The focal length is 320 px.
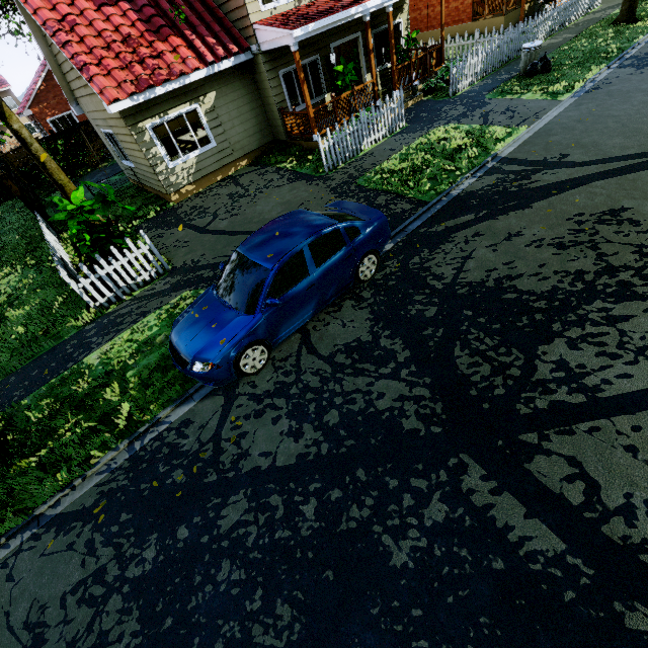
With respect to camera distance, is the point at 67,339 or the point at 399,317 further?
the point at 67,339

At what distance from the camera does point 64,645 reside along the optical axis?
3436mm

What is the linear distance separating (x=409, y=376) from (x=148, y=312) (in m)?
6.03

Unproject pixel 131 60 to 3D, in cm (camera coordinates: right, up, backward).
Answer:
(-584, 798, -980)

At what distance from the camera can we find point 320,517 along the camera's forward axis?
367 cm

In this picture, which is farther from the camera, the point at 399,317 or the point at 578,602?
the point at 399,317

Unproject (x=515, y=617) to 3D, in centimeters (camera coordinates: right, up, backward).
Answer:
(163, -249, -276)

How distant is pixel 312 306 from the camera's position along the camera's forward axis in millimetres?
5641

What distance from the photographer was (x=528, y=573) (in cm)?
293

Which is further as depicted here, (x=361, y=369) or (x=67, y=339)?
(x=67, y=339)

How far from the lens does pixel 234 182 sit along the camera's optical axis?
1198cm

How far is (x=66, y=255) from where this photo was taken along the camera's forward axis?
1048 cm

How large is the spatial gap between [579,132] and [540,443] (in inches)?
359

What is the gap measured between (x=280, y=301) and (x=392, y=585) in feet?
12.4

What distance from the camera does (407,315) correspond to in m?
5.50

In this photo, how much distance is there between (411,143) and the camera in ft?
34.8

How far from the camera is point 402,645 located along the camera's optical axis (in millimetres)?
2809

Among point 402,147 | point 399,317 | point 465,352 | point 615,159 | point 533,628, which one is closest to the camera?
point 533,628

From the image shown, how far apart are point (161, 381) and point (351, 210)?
4783 millimetres

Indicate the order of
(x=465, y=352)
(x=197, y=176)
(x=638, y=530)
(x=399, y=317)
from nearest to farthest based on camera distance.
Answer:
(x=638, y=530), (x=465, y=352), (x=399, y=317), (x=197, y=176)

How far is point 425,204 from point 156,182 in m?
9.92

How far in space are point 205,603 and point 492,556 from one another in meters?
2.94

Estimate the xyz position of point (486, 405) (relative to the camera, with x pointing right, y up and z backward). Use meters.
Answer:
(2.05, -1.03, -4.08)
